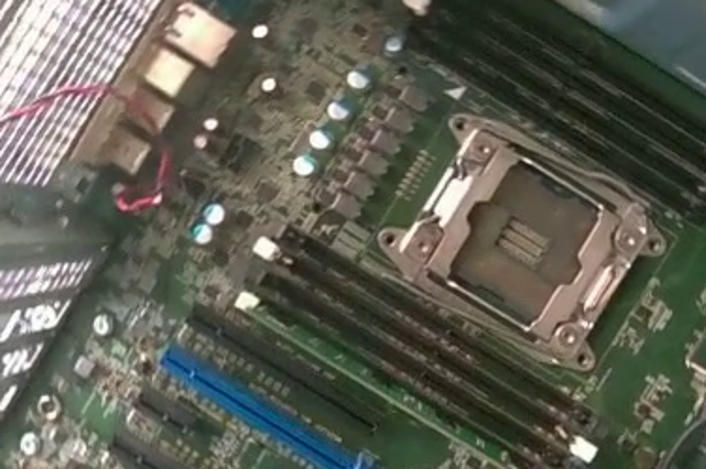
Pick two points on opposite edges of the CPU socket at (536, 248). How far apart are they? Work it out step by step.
Real span ≈ 8.4 cm
Opposite edges: (434, 191), (614, 292)
Apparent span = √((614 − 434)² + (292 − 191)²) = 206 px
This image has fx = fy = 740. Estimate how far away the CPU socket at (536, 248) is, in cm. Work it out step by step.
Distance from the camera = focal length × real span ÷ apparent span = 740 × 8.4 ÷ 206 = 30.2 cm
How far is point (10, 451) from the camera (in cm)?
30.8
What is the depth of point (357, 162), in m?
0.305
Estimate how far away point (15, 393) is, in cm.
30.0
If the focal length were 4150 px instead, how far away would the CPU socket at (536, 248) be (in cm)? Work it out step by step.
Distance from the camera = focal length × real span ÷ apparent span = 4150 × 8.4 ÷ 206 = 169.2 cm
